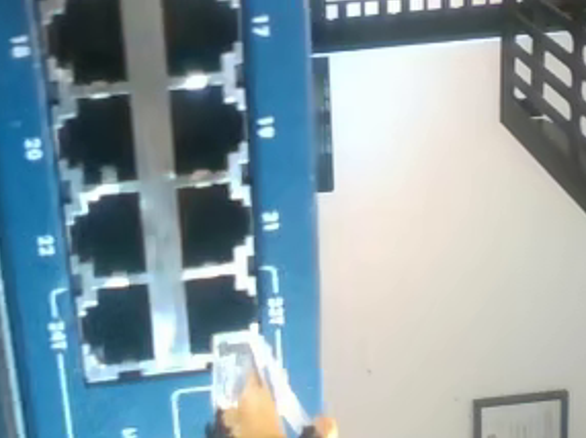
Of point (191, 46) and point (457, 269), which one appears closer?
point (191, 46)

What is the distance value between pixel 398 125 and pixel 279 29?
305.2cm

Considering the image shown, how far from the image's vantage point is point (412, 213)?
3365 mm

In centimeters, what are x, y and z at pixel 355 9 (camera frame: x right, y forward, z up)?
(4.6, 92.3, 15.6)

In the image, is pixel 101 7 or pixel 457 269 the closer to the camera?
pixel 101 7

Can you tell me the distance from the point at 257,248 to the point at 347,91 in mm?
2965

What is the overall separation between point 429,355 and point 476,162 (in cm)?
69.6

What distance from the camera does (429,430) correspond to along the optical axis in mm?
3940

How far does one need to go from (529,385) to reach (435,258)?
2.228ft

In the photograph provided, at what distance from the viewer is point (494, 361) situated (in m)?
3.809

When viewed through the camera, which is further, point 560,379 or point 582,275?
point 560,379

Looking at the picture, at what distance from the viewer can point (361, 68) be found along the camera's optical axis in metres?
3.096

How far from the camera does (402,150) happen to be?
3.245 metres

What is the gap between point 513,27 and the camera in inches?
23.64

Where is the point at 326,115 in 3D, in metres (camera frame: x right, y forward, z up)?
(0.086, 3.168, 0.263)

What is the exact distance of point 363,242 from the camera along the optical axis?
3.393 meters

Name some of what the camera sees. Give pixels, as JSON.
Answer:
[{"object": "clear plug", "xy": [240, 373]}]

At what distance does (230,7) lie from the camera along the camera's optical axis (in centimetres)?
16.3
